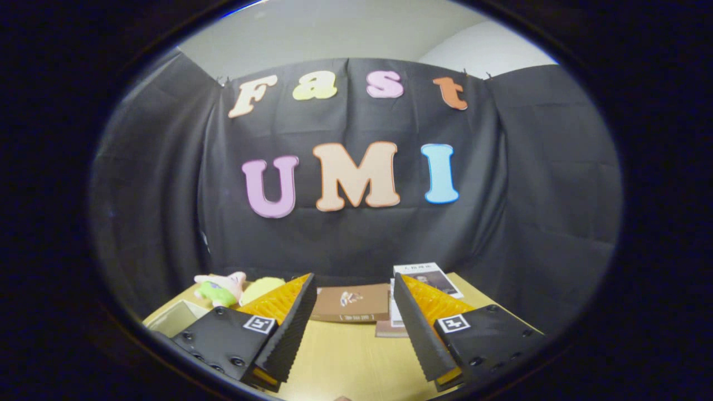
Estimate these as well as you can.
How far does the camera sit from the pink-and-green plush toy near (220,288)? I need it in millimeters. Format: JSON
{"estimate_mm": 414}
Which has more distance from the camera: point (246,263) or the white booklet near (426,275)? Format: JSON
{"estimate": "point (246,263)"}
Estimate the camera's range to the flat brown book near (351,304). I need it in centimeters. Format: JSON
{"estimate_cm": 44.8}
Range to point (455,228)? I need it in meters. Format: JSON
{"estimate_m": 0.796}
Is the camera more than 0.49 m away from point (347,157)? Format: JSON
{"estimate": true}
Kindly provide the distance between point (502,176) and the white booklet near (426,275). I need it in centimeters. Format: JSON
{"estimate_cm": 76.7}
